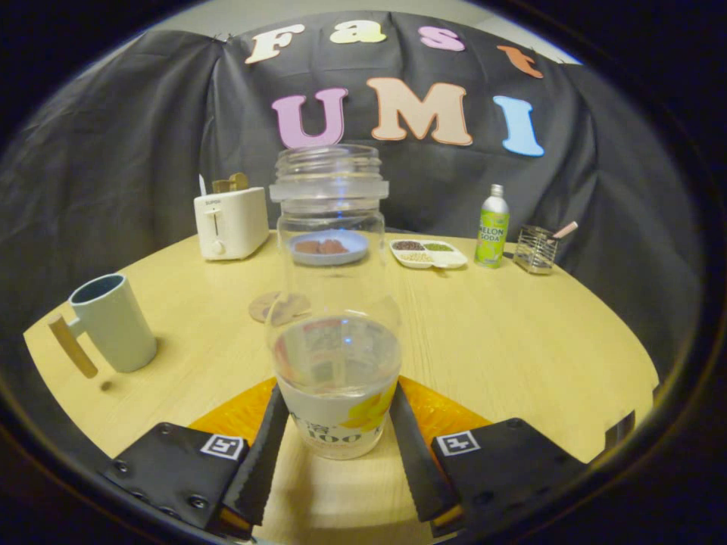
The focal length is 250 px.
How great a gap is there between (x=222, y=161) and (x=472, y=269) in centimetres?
109.1

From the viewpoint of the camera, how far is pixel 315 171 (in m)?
0.075

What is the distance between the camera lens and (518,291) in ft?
1.234

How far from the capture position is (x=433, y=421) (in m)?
0.087

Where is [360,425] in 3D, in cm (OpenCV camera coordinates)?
(0.1, 8.7, 10.0)

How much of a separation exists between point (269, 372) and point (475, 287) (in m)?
0.342

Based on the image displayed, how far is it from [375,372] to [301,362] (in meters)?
0.030

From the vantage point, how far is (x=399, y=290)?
376 millimetres

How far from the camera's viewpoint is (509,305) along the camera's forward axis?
33.2 centimetres

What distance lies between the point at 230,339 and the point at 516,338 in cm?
34.3

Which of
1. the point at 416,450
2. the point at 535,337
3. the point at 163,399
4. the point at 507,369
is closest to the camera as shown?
the point at 416,450

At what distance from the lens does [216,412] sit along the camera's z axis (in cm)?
8.3

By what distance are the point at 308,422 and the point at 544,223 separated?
37.22 inches

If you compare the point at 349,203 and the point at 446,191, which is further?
the point at 446,191

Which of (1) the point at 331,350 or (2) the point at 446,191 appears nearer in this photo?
(1) the point at 331,350

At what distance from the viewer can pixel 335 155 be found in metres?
0.074

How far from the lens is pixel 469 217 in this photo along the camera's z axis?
0.775 meters

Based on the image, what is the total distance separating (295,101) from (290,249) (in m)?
0.999

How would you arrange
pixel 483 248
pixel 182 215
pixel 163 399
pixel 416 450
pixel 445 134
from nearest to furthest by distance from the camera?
1. pixel 416 450
2. pixel 163 399
3. pixel 483 248
4. pixel 445 134
5. pixel 182 215

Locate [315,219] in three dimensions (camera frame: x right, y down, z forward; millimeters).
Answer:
(-16, -20, 79)

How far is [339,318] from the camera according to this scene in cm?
8.9

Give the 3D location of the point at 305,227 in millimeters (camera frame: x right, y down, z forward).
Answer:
(-19, -17, 80)

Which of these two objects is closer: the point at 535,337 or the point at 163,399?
the point at 163,399
